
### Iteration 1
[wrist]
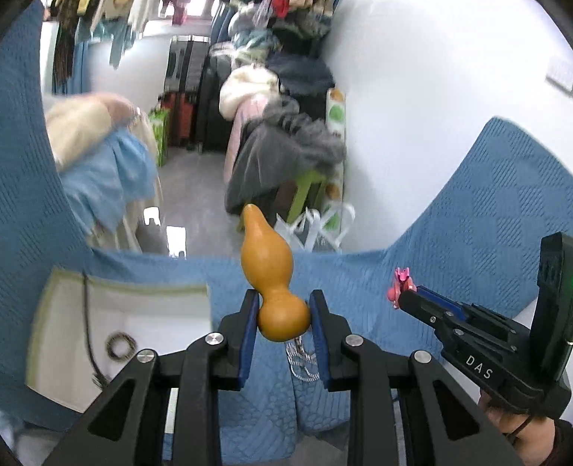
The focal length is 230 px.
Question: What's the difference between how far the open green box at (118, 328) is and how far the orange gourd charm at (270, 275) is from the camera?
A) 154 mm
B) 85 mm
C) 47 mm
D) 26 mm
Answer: A) 154 mm

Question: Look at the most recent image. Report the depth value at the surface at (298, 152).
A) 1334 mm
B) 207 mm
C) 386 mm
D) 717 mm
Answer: D) 717 mm

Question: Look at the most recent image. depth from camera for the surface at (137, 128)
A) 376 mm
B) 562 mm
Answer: B) 562 mm


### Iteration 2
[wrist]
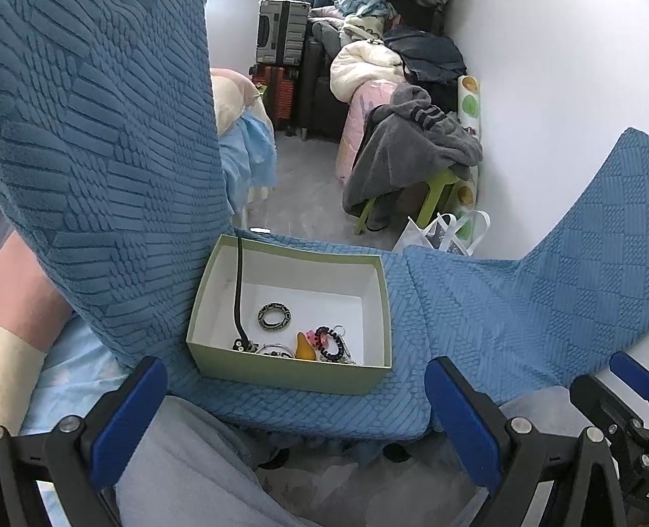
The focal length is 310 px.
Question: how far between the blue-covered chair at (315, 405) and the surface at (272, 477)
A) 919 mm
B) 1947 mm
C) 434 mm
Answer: C) 434 mm


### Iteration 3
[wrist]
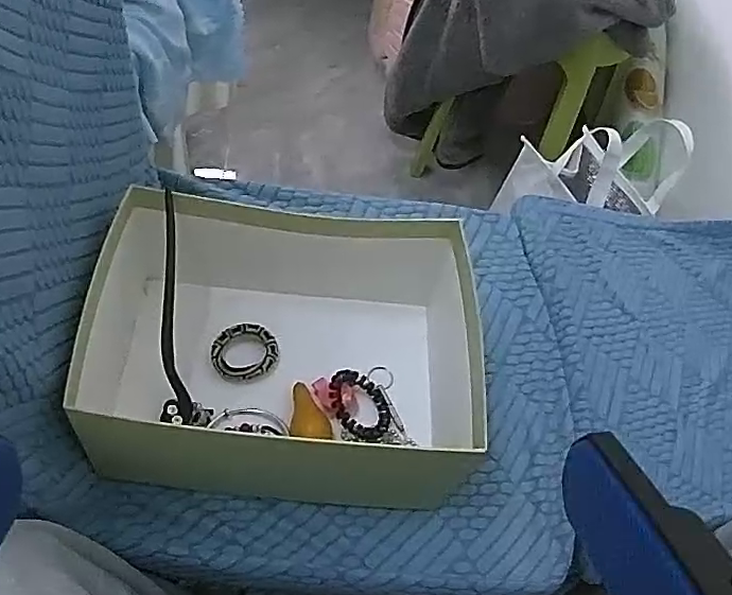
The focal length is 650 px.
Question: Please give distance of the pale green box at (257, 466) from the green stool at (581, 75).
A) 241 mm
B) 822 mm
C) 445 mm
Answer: B) 822 mm

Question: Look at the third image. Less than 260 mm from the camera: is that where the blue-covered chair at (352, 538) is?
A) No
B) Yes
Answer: A) No

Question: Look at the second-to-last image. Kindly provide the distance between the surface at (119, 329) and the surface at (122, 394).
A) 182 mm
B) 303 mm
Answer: A) 182 mm

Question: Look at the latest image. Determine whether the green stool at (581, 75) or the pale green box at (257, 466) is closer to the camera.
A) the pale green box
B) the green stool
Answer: A) the pale green box

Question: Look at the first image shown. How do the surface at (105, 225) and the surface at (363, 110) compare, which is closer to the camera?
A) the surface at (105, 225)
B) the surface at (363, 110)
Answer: A) the surface at (105, 225)

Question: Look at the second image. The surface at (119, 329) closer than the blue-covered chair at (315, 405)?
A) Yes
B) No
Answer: A) Yes

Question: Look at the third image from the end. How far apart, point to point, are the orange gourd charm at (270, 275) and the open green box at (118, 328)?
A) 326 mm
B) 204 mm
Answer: A) 326 mm

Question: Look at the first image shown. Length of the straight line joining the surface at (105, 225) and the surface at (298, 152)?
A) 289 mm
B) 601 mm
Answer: B) 601 mm

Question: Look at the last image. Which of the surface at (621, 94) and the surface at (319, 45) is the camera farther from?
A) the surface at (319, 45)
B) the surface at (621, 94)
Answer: A) the surface at (319, 45)

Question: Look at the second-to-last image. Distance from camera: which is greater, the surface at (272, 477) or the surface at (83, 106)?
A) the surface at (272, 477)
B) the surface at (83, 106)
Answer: A) the surface at (272, 477)

